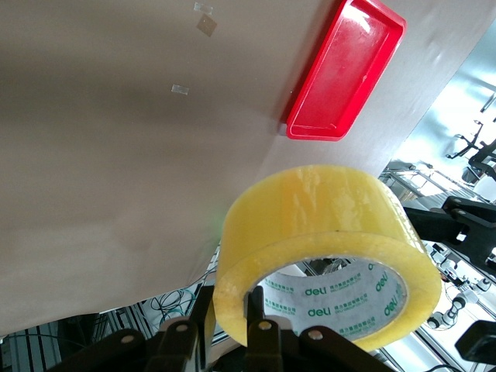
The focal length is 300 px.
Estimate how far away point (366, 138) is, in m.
1.063
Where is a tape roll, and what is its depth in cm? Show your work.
Pixel: (311, 212)
Opposite edges: (220, 252), (430, 261)
Size in the image = √((430 − 220)² + (261 − 252)²) = 210 px
True size ≈ 9.3 cm
Depth = focal length × true size ÷ size in the image = 300 × 9.3 ÷ 210 = 13.3 cm
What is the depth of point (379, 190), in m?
0.145
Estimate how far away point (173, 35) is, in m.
0.460
